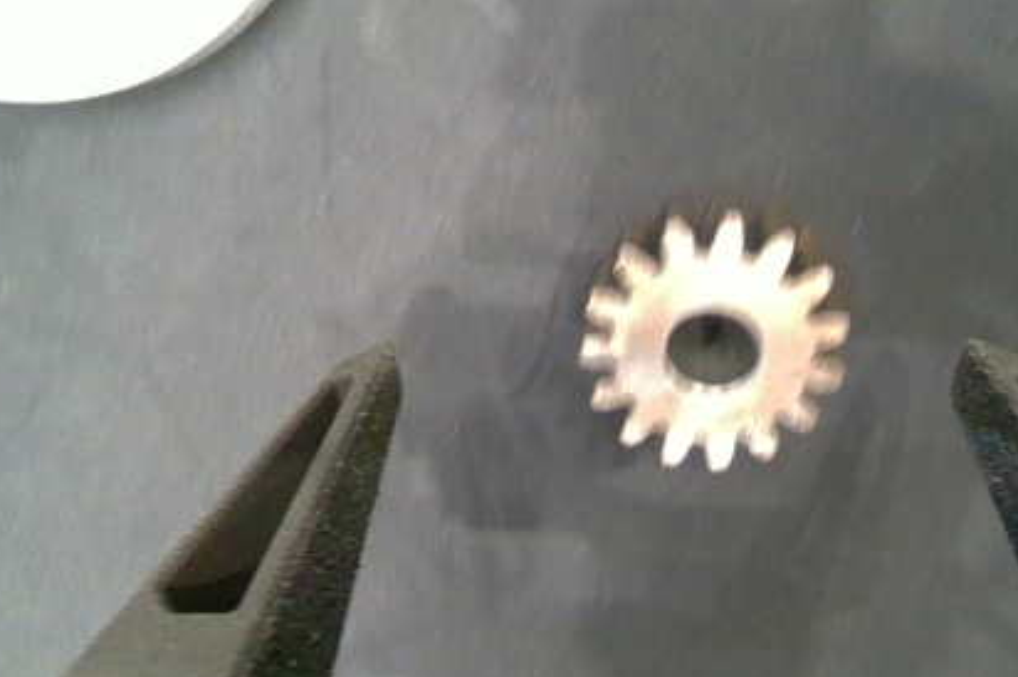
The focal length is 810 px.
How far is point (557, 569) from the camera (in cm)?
18.3
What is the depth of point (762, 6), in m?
0.126
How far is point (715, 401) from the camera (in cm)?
13.4
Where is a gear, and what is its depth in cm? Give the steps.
Pixel: (722, 280)
Edge pixels: (702, 445), (730, 212)
Apparent size = √((730 − 702)² + (445 − 212)²) = 235 px
Actual size ≈ 3.9 cm
Depth = focal length × actual size ÷ apparent size = 810 × 3.9 ÷ 235 = 13.4 cm
